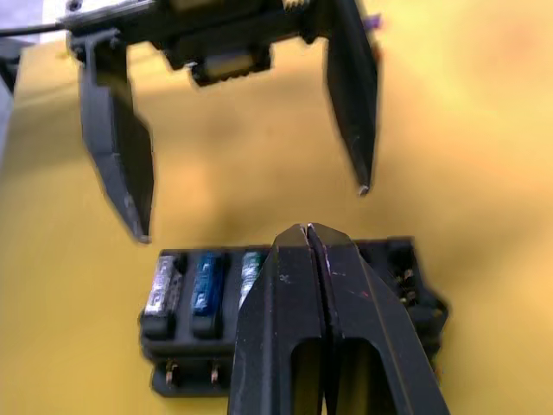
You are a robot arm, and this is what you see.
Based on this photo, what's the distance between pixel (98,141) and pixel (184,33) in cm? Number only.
5.6

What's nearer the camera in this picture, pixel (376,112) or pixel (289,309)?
pixel (289,309)

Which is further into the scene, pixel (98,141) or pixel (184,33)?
pixel (184,33)

